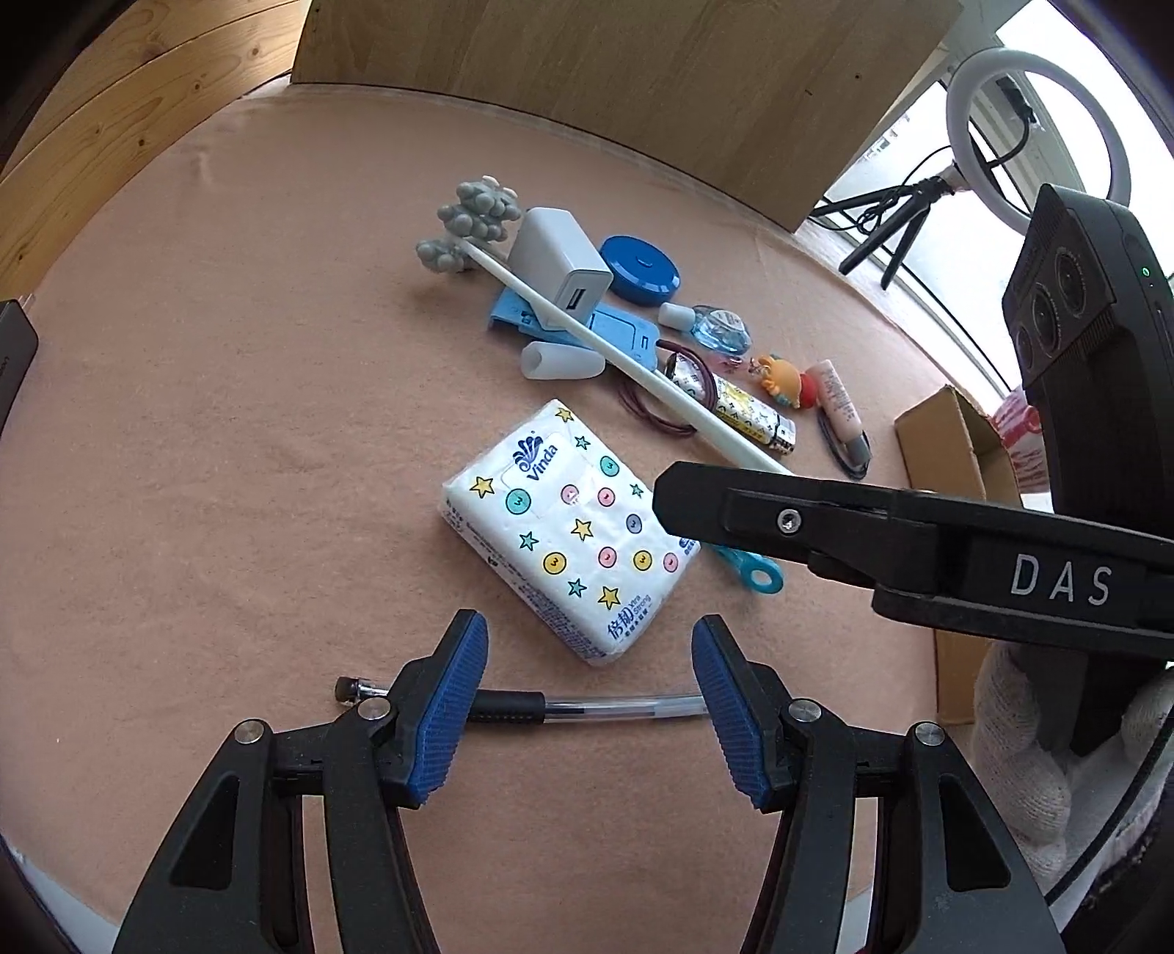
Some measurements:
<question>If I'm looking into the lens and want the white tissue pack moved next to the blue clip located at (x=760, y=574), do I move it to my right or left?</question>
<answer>left</answer>
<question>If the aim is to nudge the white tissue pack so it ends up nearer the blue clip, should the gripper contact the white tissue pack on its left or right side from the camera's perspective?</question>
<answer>left</answer>
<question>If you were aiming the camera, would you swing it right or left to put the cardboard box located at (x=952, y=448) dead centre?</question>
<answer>right</answer>
